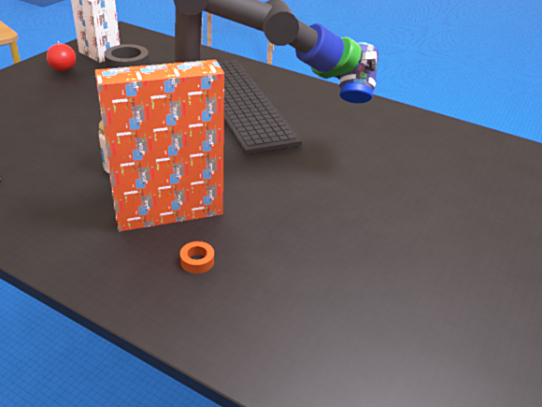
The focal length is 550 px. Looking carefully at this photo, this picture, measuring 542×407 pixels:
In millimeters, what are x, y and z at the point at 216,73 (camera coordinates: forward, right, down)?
(824, -82, -194)

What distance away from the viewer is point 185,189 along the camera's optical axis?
0.934 meters

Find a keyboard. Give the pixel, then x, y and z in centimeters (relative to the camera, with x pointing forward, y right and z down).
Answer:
[252, 113], at (126.3, -4.2, -20.5)

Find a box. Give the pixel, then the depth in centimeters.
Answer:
(94, 21), 139.9 centimeters

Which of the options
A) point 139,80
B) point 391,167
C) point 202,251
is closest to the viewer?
point 139,80

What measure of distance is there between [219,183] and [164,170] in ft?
0.335

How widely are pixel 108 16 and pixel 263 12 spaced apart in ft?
2.403

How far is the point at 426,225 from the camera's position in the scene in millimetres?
1007

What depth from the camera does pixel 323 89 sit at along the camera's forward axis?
1418 mm

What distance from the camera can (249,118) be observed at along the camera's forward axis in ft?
4.077

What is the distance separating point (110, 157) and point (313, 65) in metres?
0.365

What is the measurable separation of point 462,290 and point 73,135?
83.2cm

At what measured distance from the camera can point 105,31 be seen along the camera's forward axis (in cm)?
143.5

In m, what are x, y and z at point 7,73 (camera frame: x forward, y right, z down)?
(1.385, -0.665, -0.329)

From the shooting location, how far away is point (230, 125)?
3.998ft

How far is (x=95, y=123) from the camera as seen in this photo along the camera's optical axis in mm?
1217

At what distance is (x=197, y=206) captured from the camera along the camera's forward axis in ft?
3.163

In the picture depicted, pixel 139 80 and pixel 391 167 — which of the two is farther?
pixel 391 167

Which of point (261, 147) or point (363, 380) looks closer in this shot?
point (363, 380)
